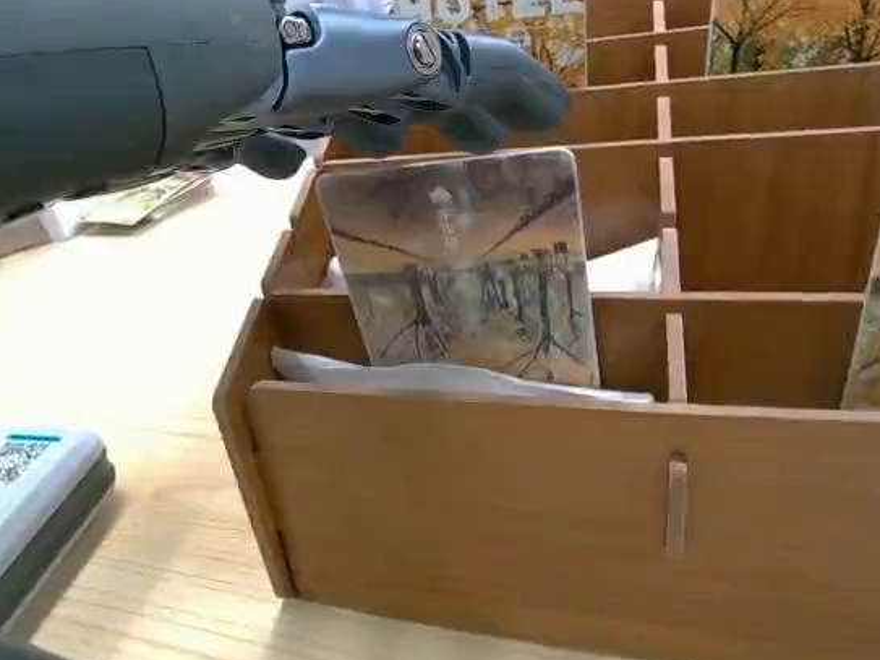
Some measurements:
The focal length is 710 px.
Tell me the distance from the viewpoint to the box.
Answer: ~14 centimetres
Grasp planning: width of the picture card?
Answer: ~5 centimetres
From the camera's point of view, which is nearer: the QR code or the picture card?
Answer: the picture card
